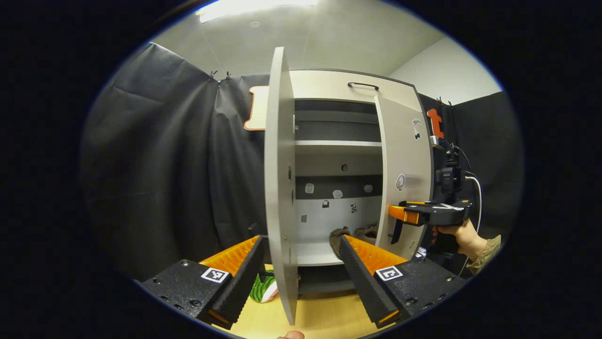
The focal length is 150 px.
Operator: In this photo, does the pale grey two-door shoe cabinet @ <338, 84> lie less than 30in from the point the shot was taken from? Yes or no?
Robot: yes
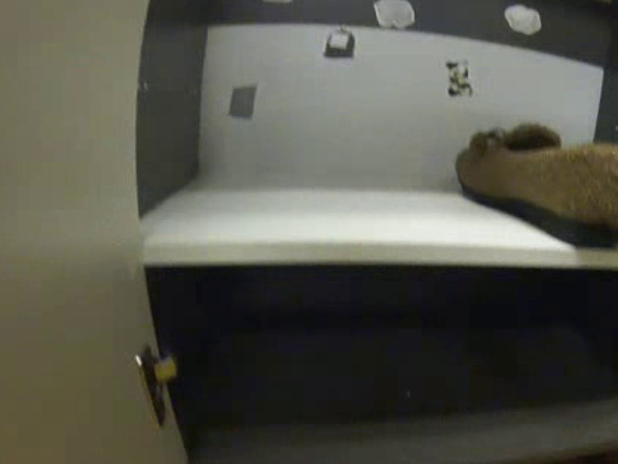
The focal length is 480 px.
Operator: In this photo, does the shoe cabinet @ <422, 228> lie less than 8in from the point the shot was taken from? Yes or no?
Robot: no
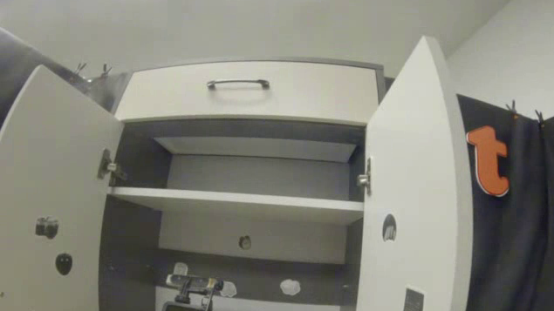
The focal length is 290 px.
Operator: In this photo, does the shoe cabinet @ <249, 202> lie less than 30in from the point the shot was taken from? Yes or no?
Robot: yes
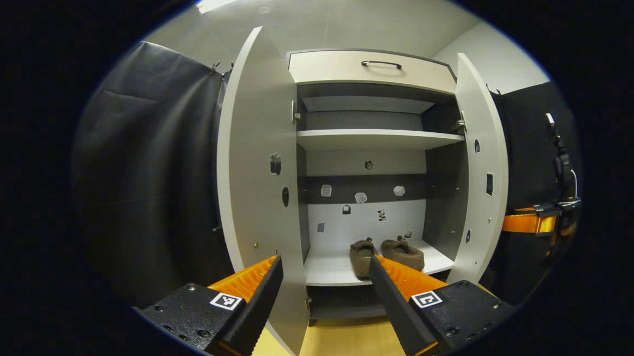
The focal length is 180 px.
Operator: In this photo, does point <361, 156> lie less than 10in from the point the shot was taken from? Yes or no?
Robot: no
